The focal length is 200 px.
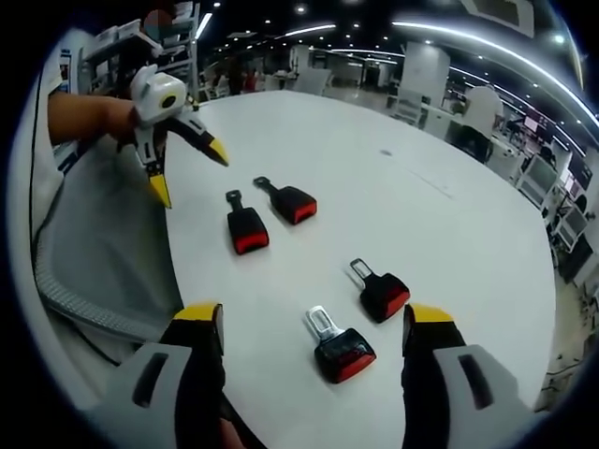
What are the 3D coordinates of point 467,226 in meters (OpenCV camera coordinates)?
(0.400, 0.007, 0.371)

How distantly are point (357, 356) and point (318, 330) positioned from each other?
0.193ft

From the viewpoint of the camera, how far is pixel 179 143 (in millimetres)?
625

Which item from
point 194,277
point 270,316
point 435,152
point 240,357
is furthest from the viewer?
point 435,152

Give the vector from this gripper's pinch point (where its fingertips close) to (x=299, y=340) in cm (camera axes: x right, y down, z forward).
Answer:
(-1.1, 7.0, 7.3)

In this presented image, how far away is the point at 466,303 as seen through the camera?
0.23 metres

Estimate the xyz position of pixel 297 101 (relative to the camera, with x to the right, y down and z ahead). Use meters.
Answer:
(-0.055, -0.824, 1.155)

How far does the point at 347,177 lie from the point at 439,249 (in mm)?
269

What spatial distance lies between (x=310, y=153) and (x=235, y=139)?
282 mm

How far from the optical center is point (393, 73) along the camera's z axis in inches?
130.08

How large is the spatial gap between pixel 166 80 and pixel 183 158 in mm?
388

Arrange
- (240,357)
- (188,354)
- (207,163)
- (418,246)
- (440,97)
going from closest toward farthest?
(188,354) → (240,357) → (418,246) → (207,163) → (440,97)

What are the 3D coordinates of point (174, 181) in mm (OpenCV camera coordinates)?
(-334, -110, 420)

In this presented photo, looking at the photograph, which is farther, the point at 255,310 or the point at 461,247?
the point at 461,247

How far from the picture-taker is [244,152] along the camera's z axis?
539 mm

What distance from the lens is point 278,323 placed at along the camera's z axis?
0.693 ft

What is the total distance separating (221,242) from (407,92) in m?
3.23

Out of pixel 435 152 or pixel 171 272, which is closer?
pixel 171 272

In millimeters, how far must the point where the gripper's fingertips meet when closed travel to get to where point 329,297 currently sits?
122

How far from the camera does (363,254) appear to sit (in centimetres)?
29.6

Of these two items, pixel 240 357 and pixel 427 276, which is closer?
pixel 240 357

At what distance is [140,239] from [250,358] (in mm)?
322

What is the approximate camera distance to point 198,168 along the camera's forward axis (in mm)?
465

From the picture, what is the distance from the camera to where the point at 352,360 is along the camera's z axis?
0.524 feet

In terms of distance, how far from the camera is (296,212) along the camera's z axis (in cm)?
31.1

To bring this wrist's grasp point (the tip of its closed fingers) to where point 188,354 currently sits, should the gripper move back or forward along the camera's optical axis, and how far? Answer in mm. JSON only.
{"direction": "back", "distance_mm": 78}

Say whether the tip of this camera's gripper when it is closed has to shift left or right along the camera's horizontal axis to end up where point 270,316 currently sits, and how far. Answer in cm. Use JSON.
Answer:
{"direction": "left", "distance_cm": 4.6}
